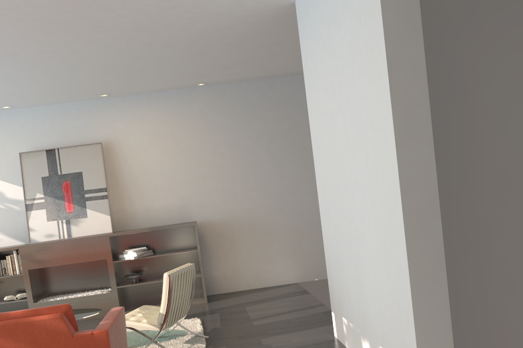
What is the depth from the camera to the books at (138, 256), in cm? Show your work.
Opposite edges: (118, 258), (153, 253)
Physical span parallel to the image plane ≈ 51.1 cm
Span in the image = sqrt((153 - 118)^2 + (258 - 253)^2) = 35 px
Focal length ≈ 590 px
Depth = focal length * physical span / span in the image = 590 * 51.1 / 35 = 861.4 cm
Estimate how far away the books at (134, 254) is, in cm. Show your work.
Opposite edges: (119, 256), (154, 253)
Physical span parallel to the image plane ≈ 50.7 cm
Span in the image = sqrt((154 - 119)^2 + (256 - 253)^2) = 35 px
Depth = focal length * physical span / span in the image = 590 * 50.7 / 35 = 854.7 cm
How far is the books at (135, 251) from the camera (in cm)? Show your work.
Opposite edges: (123, 253), (148, 249)
Physical span parallel to the image plane ≈ 36.2 cm
Span in the image = sqrt((148 - 123)^2 + (253 - 249)^2) = 25 px
Depth = focal length * physical span / span in the image = 590 * 36.2 / 25 = 854.3 cm
